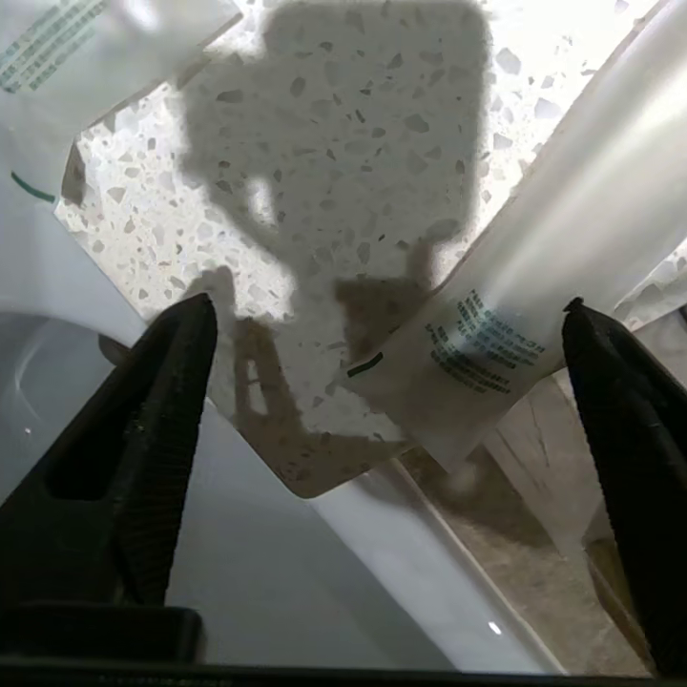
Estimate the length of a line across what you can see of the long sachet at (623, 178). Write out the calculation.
Real span ≈ 3.5 cm
Opposite edges: (564, 118), (684, 241)
Span in pixels = √((684 - 564)² + (241 - 118)²) = 172 px
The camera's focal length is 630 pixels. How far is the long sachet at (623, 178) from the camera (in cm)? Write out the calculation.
Depth = focal length × real span / span in pixels = 630 × 3.5 / 172 = 12.8 cm
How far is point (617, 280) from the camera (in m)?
0.130
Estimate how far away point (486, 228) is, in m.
0.137
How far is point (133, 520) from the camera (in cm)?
7.5
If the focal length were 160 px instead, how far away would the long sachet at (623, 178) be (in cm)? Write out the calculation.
Depth = focal length × real span / span in pixels = 160 × 3.5 / 172 = 3.3 cm
